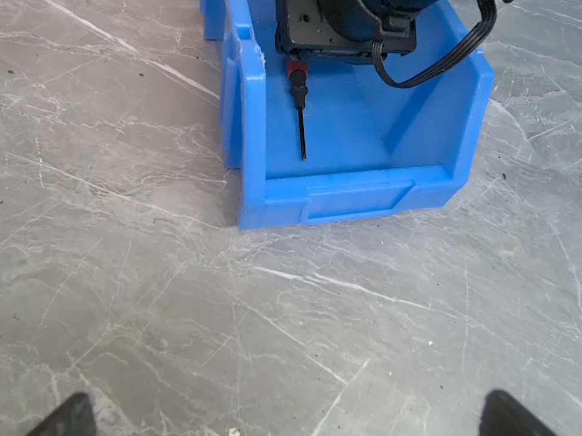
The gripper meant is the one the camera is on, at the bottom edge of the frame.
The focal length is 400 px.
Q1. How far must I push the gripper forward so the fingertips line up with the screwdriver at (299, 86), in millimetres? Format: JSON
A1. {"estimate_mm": 266}

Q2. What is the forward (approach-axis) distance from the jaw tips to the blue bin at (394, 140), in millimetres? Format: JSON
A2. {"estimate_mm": 245}

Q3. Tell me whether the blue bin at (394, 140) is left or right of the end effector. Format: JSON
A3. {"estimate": "right"}

